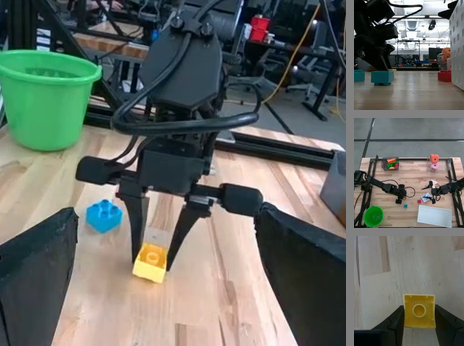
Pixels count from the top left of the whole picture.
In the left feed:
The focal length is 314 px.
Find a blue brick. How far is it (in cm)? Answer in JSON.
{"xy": [103, 216], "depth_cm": 37.1}
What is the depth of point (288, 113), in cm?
378.7
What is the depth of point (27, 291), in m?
0.07
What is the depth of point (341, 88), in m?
4.64
